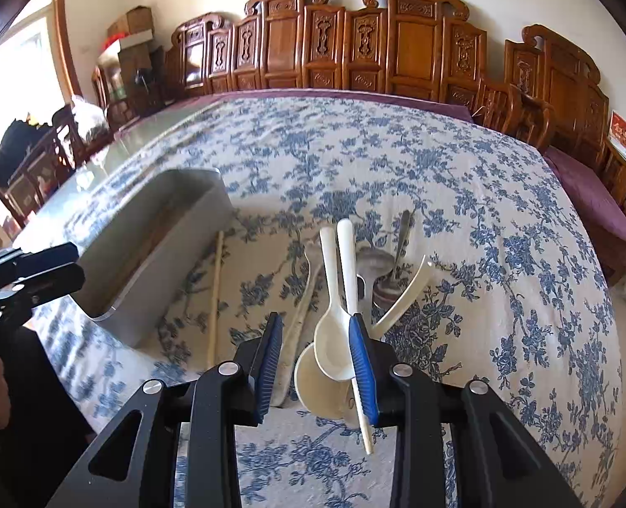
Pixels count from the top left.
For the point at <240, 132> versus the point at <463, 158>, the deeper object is the point at <240, 132>.
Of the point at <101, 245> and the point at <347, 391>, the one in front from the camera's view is the point at <347, 391>.
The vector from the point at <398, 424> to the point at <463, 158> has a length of 452 millimeters.
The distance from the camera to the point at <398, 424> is 61 millimeters.
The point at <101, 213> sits 350 millimeters from the camera.
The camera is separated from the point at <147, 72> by 1211 millimeters.
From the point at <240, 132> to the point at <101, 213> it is 327 millimeters.
